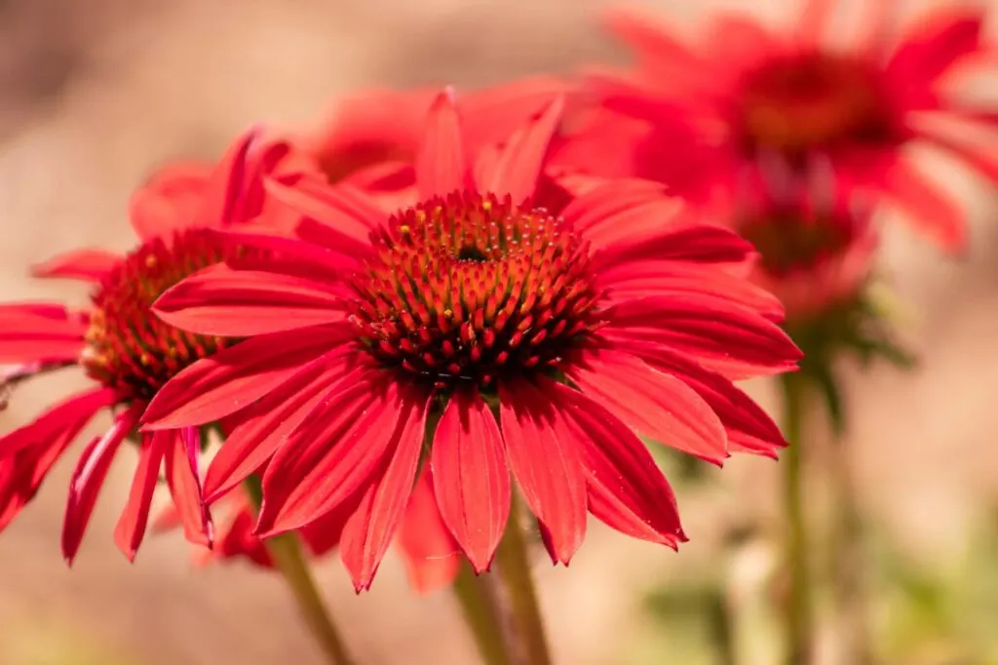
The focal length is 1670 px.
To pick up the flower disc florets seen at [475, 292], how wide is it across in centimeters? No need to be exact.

3

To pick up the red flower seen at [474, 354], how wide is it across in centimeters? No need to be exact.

8

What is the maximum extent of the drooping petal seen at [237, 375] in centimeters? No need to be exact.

3

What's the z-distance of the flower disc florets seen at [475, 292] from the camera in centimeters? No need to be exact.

23

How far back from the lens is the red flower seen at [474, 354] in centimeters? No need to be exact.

22

